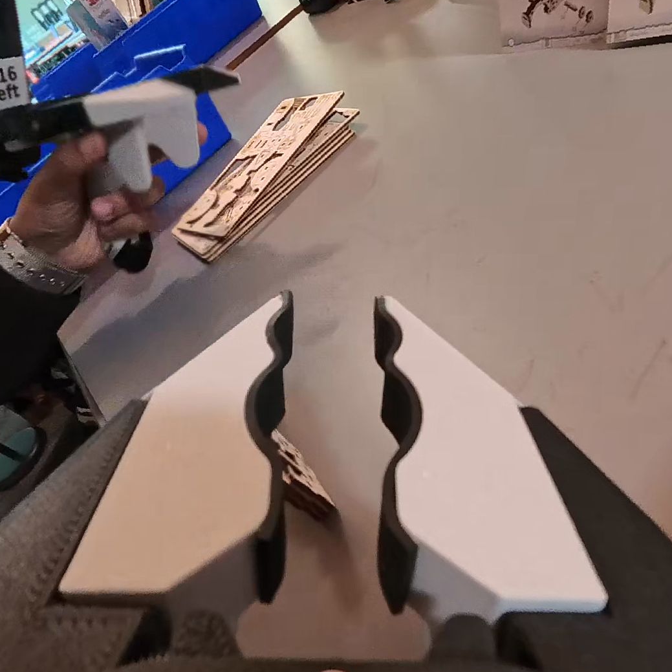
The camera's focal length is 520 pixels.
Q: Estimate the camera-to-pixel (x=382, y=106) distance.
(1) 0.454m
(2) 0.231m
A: 1
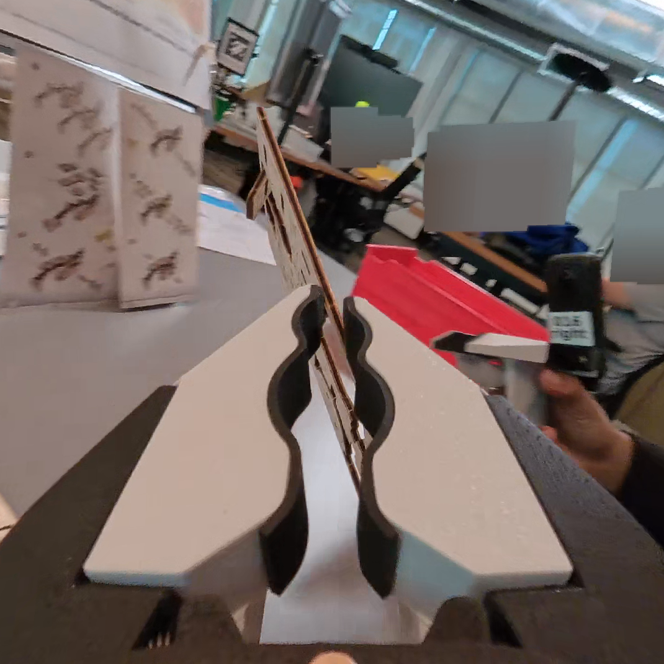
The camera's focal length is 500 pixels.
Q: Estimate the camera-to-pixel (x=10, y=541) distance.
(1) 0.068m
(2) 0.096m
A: 1
